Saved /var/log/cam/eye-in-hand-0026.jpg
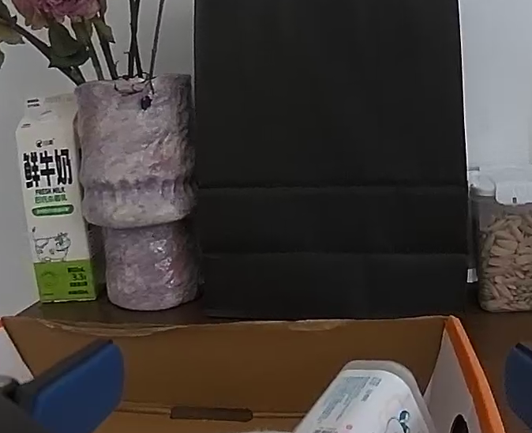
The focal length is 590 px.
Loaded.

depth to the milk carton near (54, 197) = 63.4 cm
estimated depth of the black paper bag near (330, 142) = 53.3 cm
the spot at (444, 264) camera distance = 51.9 cm
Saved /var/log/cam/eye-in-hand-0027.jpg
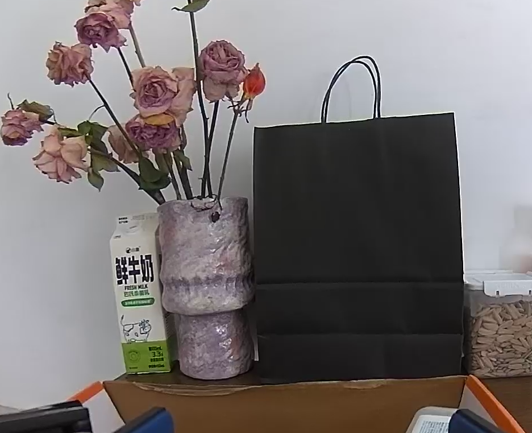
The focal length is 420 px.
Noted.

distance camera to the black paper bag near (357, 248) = 49.7 cm
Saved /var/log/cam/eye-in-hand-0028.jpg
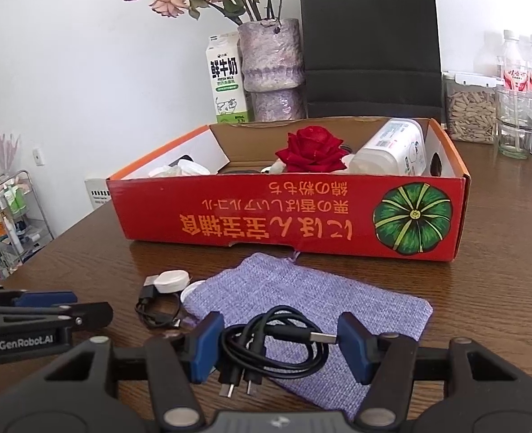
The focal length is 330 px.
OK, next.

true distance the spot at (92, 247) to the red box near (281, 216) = 23.8 cm
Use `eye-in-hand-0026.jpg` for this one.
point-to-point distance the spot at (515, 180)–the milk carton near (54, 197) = 48.4 cm
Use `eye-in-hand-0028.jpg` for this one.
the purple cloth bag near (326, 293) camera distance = 22.9 cm
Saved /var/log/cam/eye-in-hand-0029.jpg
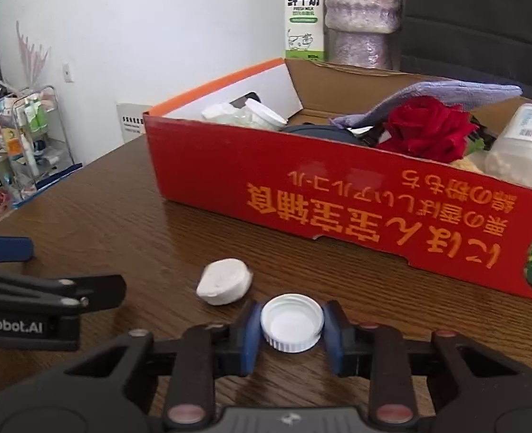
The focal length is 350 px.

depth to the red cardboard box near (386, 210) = 18.1 cm
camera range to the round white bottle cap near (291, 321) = 14.7 cm
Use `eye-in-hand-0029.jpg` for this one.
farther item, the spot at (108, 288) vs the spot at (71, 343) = the spot at (108, 288)
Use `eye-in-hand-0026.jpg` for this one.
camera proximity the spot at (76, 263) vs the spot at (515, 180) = the spot at (515, 180)
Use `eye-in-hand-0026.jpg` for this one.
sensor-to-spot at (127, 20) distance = 56.0 cm
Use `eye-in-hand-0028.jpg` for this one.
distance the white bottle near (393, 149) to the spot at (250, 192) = 13.4 cm
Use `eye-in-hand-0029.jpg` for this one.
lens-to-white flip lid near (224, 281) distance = 18.6 cm
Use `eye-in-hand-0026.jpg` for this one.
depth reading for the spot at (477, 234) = 53.0 cm
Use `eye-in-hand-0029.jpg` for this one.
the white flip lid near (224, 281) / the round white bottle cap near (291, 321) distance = 5.2 cm
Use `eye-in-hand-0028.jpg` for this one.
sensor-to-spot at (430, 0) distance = 42.6 cm
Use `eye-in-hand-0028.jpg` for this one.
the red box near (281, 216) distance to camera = 26.5 cm
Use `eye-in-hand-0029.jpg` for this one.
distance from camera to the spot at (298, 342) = 14.5 cm
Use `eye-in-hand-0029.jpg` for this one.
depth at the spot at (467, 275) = 17.8 cm
